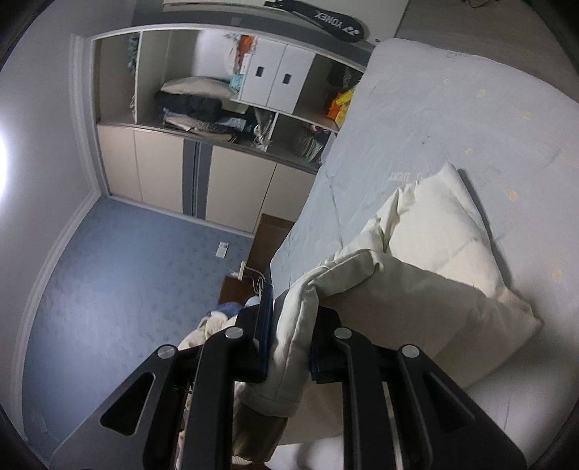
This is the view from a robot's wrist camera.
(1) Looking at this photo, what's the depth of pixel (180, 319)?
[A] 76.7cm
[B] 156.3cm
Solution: [B] 156.3cm
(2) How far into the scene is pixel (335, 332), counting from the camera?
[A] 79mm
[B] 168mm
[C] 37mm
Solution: [A] 79mm
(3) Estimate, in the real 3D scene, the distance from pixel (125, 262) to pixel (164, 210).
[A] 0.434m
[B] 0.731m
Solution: [B] 0.731m
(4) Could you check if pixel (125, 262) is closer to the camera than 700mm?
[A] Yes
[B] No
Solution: [B] No
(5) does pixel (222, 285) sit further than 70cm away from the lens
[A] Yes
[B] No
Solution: [A] Yes
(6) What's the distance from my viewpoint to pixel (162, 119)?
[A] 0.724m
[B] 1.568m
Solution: [B] 1.568m
